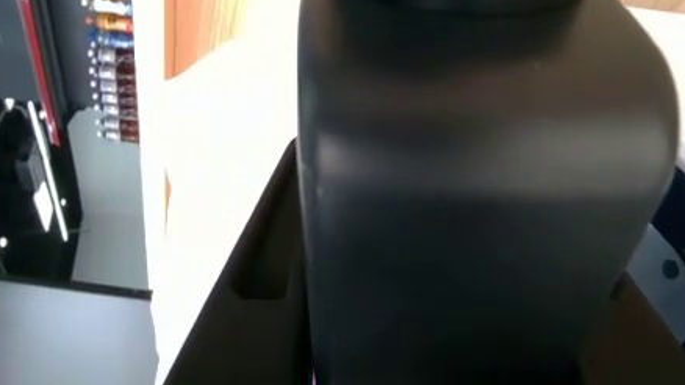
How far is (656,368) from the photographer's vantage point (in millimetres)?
72

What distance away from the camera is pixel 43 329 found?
2.270ft

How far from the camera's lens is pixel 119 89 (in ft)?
8.018

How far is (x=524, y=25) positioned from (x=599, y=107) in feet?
0.039

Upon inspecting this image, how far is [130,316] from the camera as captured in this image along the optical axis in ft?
2.195

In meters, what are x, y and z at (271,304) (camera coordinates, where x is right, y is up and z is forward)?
(-0.011, -0.017, 0.081)

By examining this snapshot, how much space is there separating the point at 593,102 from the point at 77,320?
0.744 metres

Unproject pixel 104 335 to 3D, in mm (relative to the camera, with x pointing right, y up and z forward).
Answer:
(-310, -186, 695)

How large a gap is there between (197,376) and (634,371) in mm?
61

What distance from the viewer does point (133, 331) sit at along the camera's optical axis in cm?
68.8

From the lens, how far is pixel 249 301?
0.268ft

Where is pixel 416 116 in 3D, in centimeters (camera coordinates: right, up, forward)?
(0.7, 0.7, 5.0)

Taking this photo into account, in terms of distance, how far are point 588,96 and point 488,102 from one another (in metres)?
0.010

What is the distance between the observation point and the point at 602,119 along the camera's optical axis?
4.9 cm

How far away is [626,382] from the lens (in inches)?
2.76

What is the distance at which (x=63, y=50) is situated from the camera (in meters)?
2.377
